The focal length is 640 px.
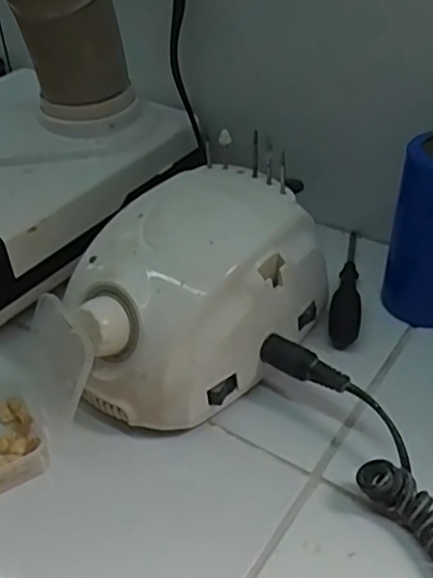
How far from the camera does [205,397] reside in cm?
31.2

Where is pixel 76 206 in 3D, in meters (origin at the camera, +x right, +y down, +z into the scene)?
(-0.084, -0.050, 0.379)

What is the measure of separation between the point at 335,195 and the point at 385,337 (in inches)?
9.05

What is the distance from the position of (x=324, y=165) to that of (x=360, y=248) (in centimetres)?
14.1

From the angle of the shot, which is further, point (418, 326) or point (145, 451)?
point (418, 326)

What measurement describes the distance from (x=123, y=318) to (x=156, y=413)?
0.163 feet

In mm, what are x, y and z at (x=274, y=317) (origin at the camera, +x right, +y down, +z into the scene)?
(30, 15, 328)

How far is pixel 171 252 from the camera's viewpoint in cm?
31.5

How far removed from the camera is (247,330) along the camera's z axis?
1.023ft

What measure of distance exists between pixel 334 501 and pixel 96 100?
274mm

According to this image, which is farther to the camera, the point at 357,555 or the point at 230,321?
the point at 230,321

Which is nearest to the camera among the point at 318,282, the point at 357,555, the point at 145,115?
the point at 357,555

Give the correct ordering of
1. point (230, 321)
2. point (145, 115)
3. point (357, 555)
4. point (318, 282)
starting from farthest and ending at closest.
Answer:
point (145, 115) → point (318, 282) → point (230, 321) → point (357, 555)

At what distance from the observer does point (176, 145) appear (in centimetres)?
43.7

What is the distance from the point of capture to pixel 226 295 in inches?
12.10

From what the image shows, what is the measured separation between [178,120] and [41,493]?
0.263 m

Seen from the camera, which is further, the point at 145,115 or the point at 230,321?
the point at 145,115

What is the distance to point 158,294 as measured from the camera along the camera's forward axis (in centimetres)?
30.4

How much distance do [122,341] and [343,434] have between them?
0.120m

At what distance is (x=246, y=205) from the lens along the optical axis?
1.121 ft

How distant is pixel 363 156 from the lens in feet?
1.856

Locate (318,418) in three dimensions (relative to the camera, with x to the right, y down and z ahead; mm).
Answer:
(52, 67, 328)

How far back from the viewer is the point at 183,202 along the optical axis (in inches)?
13.45
